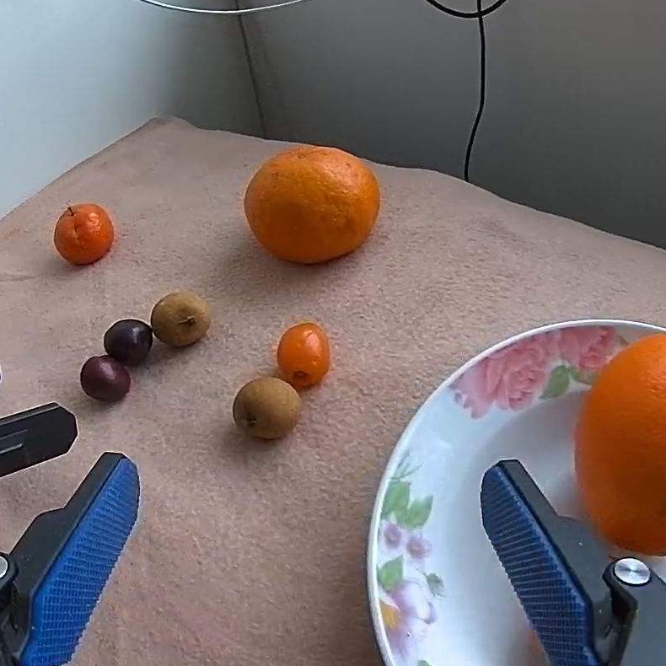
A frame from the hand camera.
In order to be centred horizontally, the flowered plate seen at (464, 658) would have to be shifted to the left.
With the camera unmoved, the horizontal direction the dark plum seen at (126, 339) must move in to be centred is right.
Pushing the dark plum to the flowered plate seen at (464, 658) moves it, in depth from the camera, closer
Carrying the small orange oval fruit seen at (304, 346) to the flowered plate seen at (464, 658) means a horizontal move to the right in the frame.
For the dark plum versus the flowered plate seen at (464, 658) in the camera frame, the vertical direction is up.
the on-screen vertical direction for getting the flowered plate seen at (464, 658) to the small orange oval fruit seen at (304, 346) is up
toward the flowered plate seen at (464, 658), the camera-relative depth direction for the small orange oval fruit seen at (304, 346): closer
